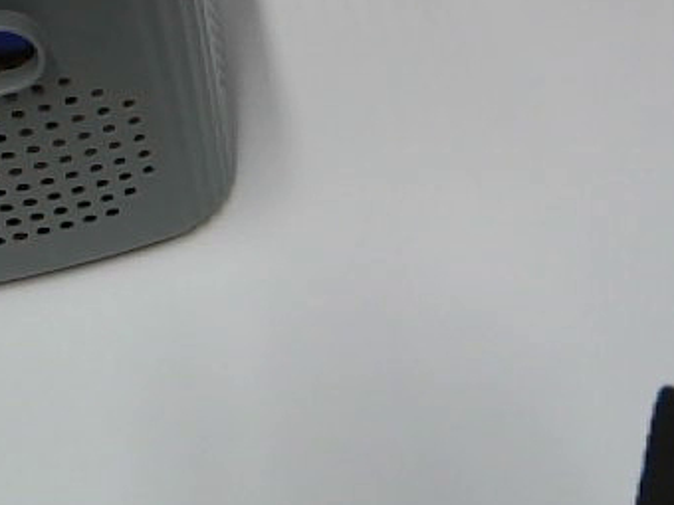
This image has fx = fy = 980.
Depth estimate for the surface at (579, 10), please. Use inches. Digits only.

21.5

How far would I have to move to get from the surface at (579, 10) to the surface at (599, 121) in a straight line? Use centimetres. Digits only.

8.5

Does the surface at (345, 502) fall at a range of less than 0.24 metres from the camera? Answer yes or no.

No

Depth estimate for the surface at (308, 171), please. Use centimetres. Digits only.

48.4

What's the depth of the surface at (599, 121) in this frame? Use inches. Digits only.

19.5

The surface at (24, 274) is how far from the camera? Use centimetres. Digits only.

44.3

